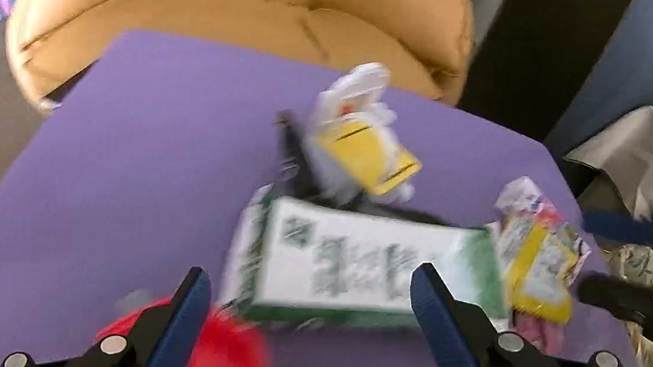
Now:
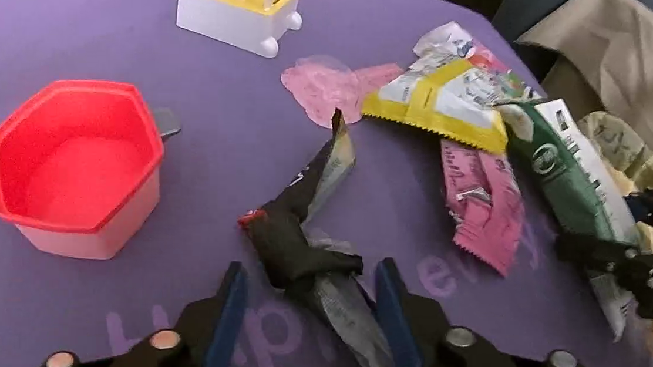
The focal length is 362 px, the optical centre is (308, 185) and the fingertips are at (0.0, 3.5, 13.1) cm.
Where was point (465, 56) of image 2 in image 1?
[536, 212]
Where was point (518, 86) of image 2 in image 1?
[571, 236]
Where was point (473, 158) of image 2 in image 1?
[538, 326]
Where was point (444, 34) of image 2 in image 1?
[519, 188]
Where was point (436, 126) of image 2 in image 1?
[521, 305]
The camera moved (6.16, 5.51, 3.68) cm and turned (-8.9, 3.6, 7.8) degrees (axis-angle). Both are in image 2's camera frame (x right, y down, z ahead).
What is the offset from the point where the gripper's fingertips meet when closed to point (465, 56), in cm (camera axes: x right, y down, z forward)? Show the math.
Match in image 1: (536, 212)
Lens distortion: too large to triangulate
Depth by eye: about 25.2 cm
Right of the camera: about 12.4 cm
Down from the camera: about -10.1 cm
Offset = (right, down, depth) - fingertips = (12.4, -10.1, 25.2) - (0.0, 3.5, 13.1) = (12.4, -13.6, 12.1) cm
Between the fingers? no
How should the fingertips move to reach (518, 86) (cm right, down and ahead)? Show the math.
Match in image 1: (571, 236)
Lens distortion: too large to triangulate
Depth by eye: about 25.3 cm
Right of the camera: about 17.2 cm
Down from the camera: about -8.1 cm
Offset = (right, down, depth) - fingertips = (17.2, -8.1, 25.3) - (0.0, 3.5, 13.1) = (17.2, -11.6, 12.2) cm
Between the fingers? no
